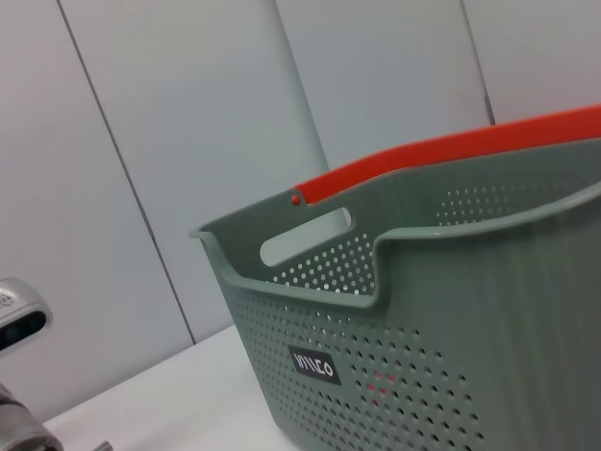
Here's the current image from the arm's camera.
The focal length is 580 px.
I need to know if the point at (x=141, y=58) is closer than 160 centimeters to the camera. Answer in JSON. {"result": true}
The point at (x=85, y=153) farther than the point at (x=354, y=277) by? Measure in cm. Answer in JSON. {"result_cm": 19}
How far is the point at (x=472, y=407) from where the picture was taken? Measure in cm. Answer in JSON. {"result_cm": 27}
The point at (x=202, y=133) is how far from the camera? Measure in cm. Answer in JSON. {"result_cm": 86}
what depth is the point at (x=107, y=390) at
Measure in cm. Answer in JSON. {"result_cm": 81}
What distance is the point at (x=98, y=137) from the camera at? Measure in cm. Answer in JSON. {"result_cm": 80}
Give an estimate of the distance between the point at (x=141, y=58) and the point at (x=354, y=277). Measure in cm. Answer in JSON. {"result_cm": 45}
